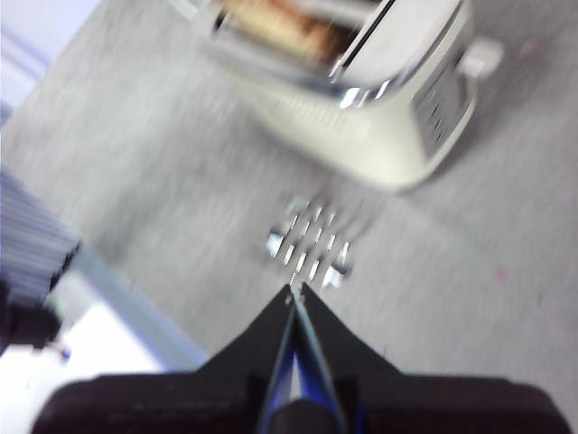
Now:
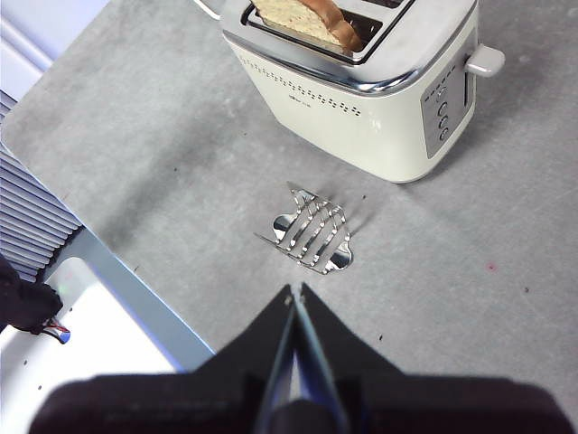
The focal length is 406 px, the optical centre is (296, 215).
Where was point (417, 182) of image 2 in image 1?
[417, 185]
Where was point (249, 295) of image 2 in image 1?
[247, 310]
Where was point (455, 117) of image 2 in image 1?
[454, 115]
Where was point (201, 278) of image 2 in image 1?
[198, 293]
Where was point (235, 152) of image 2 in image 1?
[226, 161]
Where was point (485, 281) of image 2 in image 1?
[494, 290]
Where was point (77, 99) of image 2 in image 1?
[67, 111]
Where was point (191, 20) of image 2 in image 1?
[178, 21]
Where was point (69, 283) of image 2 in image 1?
[66, 302]
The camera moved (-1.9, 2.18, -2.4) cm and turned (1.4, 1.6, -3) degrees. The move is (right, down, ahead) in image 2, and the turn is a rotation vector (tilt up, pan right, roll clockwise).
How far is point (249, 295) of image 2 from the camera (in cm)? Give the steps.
In image 1: (247, 310)
Lens distortion: small
With the camera's turn undone = (247, 310) rotated by (-1.4, -1.6, 3) degrees = (230, 318)
Disparity in y = 318 - 295 = 23 px
Pixels from centre = 318 - 215 = 103 px
Depth = (focal length × move down - pixels from centre × move ahead) / disparity = (406 × 2.18 - 103 × (-2.4)) / 23 = (885.08 - (-247.2)) / 23 = 1132.28 / 23 = 49.2 cm
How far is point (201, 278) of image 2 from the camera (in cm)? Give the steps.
In image 1: (198, 293)
Lens distortion: small
With the camera's turn undone = (198, 293) rotated by (-1.4, -1.6, 3) degrees = (181, 298)
Disparity in x = 181 - 201 = -20 px
Pixels from centre = 181 - 296 = -115 px
Depth = (focal length × move right - pixels from centre × move ahead) / disparity = (406 × (-1.9) - (-115) × (-2.4)) / (-20) = (-771.4 - 276) / (-20) = -1047.4 / (-20) = 52.4 cm
